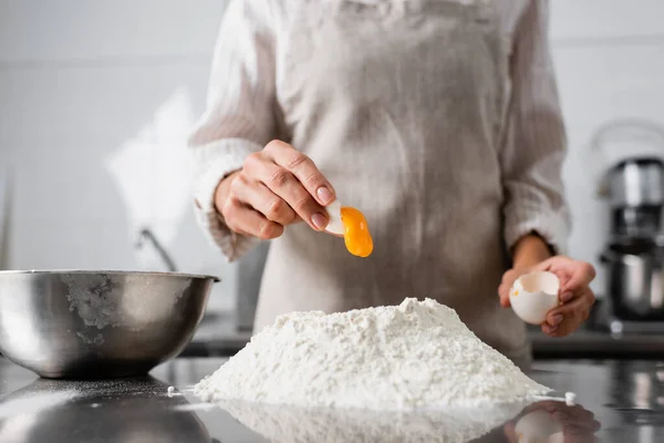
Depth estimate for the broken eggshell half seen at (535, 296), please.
105.1 centimetres
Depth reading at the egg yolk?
93.8 centimetres
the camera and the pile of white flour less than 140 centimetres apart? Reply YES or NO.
YES
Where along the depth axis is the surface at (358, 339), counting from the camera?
87.7 centimetres
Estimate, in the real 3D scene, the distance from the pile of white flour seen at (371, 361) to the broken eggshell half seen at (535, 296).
25.7 centimetres
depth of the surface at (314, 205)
95.3 centimetres
